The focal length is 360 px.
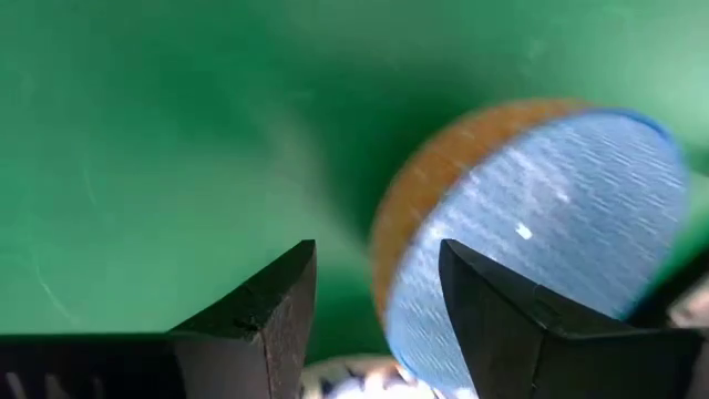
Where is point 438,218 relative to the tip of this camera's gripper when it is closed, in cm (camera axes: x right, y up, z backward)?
(1.6, 1.3, -0.2)

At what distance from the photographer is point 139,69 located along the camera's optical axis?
0.121 m

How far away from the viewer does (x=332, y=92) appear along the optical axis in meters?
0.141

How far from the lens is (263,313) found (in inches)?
2.58

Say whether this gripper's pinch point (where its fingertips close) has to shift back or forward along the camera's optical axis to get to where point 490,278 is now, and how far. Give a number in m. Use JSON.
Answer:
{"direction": "back", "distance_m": 0.032}

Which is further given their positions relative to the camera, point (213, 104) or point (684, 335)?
point (213, 104)

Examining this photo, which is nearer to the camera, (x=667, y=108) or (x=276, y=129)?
(x=276, y=129)

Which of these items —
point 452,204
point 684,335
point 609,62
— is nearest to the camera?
point 684,335

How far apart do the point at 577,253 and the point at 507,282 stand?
97 mm

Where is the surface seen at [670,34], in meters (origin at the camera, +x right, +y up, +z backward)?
(0.151, 0.078, -0.170)

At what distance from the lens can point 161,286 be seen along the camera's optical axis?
16.0cm

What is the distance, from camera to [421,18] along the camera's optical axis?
0.137m

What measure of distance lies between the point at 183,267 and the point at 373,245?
0.085 meters

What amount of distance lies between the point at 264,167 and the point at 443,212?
7.5cm

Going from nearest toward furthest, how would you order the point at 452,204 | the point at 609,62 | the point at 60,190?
the point at 452,204 → the point at 60,190 → the point at 609,62

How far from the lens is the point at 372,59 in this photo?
14.0 cm

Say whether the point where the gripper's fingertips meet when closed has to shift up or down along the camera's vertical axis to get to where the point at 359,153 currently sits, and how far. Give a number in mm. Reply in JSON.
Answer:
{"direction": "up", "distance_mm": 38}

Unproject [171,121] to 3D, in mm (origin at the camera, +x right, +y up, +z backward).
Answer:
(-65, 28, -131)

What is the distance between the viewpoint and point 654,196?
0.135 m

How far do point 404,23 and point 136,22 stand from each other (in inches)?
3.63

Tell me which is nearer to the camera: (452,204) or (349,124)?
(452,204)

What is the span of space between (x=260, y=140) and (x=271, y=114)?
0.011m

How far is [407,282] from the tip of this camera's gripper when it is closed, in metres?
0.014

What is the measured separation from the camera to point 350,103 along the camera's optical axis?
0.475 ft

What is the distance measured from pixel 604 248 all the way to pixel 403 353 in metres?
0.097

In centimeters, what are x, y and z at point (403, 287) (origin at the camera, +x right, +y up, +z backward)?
(1.7, -2.8, -11.8)

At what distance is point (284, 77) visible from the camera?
0.134 metres
